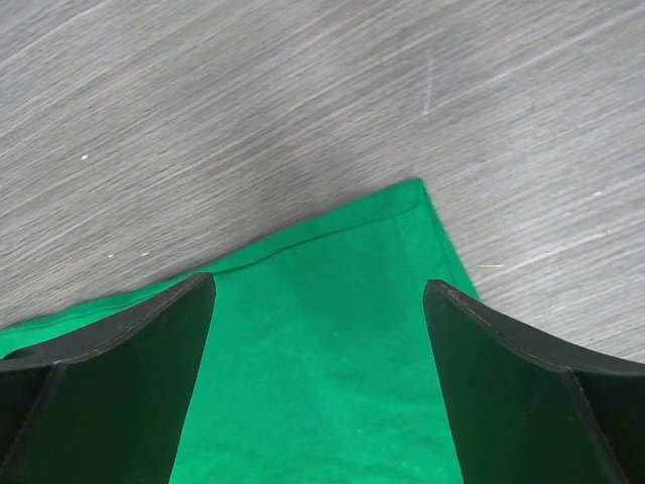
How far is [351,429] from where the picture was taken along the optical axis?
22.2cm

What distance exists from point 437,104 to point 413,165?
1.25 inches

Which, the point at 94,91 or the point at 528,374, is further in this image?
the point at 94,91

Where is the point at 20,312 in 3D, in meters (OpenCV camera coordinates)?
(-0.187, 0.044, 0.241)

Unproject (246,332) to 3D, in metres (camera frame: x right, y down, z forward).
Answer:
(-0.044, 0.051, 0.221)

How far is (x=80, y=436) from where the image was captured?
71mm

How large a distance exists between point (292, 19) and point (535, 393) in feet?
0.64

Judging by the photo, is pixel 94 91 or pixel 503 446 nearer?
pixel 503 446

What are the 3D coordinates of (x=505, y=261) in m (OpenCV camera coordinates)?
(0.092, 0.010, 0.199)

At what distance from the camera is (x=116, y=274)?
0.23 m

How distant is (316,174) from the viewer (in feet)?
0.67

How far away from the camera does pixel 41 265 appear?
0.23 meters

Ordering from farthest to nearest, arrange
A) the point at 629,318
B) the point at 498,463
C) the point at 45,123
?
the point at 45,123
the point at 629,318
the point at 498,463

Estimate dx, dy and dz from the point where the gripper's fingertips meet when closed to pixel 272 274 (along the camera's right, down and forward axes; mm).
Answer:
(-25, 0, 65)

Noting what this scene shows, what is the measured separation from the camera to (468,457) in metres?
0.11

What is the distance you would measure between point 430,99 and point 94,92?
180mm

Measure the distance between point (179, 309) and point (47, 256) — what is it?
0.550 feet

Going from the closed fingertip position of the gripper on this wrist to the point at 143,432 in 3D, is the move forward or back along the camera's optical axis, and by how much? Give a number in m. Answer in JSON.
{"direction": "back", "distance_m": 0.054}

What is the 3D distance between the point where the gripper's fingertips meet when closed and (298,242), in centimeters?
6.4

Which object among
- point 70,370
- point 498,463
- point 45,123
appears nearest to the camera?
point 70,370

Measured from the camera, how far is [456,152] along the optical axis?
7.67 inches

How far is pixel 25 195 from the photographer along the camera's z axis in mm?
229

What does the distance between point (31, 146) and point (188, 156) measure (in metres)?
0.10

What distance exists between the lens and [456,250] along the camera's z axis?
20.1cm

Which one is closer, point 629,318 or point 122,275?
point 629,318

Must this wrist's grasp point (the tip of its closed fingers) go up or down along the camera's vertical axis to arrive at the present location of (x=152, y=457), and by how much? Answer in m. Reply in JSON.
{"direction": "down", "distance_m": 0.037}

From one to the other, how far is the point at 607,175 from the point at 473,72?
81mm
